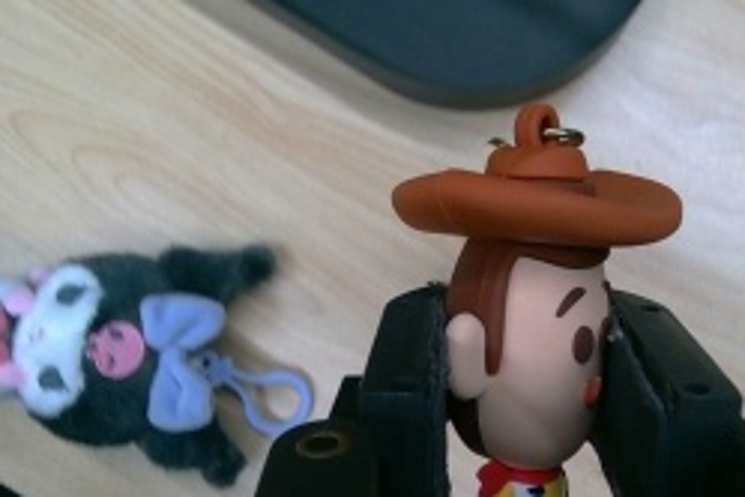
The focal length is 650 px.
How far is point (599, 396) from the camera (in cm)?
9.6
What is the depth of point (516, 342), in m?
0.090
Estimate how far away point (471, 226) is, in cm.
8.8
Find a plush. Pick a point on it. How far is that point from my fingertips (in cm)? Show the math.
Where the fingertips would meet: pixel (520, 357), depth ≈ 11.2 cm
Plush: pixel (85, 339), depth ≈ 22.9 cm
Ahead = object depth - fingertip depth = 22.9 - 11.2 = 11.7 cm
Right of the fingertips ≈ -14.5 cm
Down from the fingertips ≈ 0.1 cm
Straight-line distance = √(ahead² + right² + down²) = √(11.7² + (-14.5)² + 0.1²) = 18.6 cm
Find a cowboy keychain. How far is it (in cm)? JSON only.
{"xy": [543, 214], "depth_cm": 8.4}
